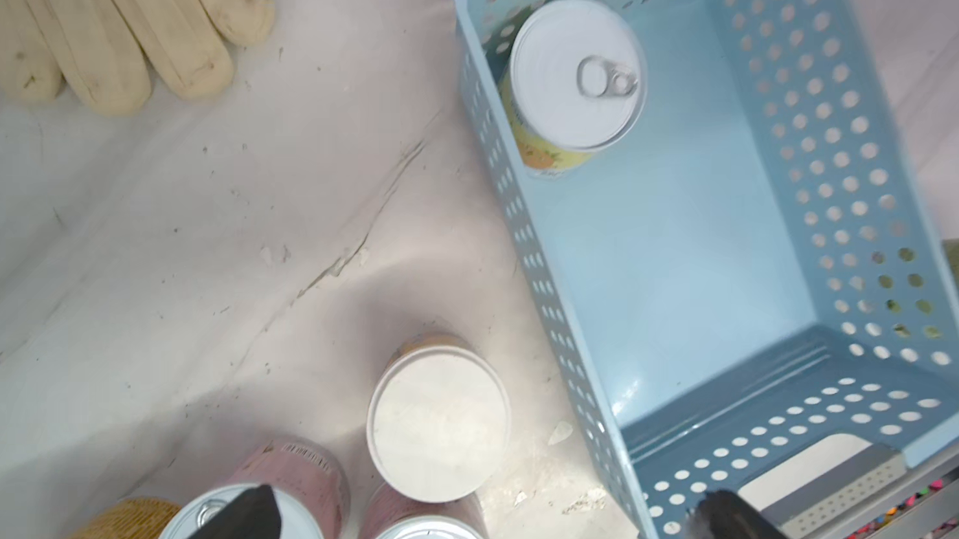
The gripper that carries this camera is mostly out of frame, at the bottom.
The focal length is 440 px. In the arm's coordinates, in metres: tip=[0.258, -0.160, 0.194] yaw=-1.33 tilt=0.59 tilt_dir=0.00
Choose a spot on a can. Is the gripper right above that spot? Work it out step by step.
Can: at (574, 80)
Going straight down, the gripper lands at: (457, 410)
Gap right in the picture ≈ 0.061 m
Gap up in the picture ≈ 0.154 m
Picture right, in the arm's axes = (cos(yaw), sin(yaw)) = (cos(-1.33), sin(-1.33)) = (0.238, -0.971)
Picture up, in the arm's axes = (-sin(yaw), cos(yaw)) = (0.971, 0.238)
Move = gap right · picture right + gap up · picture up = 0.061 · (0.238, -0.971) + 0.154 · (0.971, 0.238) = (0.164, -0.023) m
New position = tip + move = (0.258, -0.160) + (0.164, -0.023) = (0.422, -0.183) m
Distance to move = √(0.164² + (-0.023)²) = 0.166 m
Lined up (within 0.02 m)? 0.166 ≥ 0.02, so no
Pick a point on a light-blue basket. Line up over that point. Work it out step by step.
Light-blue basket: at (746, 298)
Going straight down, the gripper lands at: (457, 410)
Gap right in the picture ≈ 0.210 m
Gap up in the picture ≈ 0.049 m
Picture right, in the arm's axes = (cos(yaw), sin(yaw)) = (cos(-1.33), sin(-1.33)) = (0.238, -0.971)
Picture up, in the arm's axes = (-sin(yaw), cos(yaw)) = (0.971, 0.238)
Move = gap right · picture right + gap up · picture up = 0.210 · (0.238, -0.971) + 0.049 · (0.971, 0.238) = (0.098, -0.192) m
New position = tip + move = (0.258, -0.160) + (0.098, -0.192) = (0.356, -0.352) m
Distance to move = √(0.098² + (-0.192)²) = 0.216 m
Lined up already (within 0.02 m)? 0.216 ≥ 0.02, so no
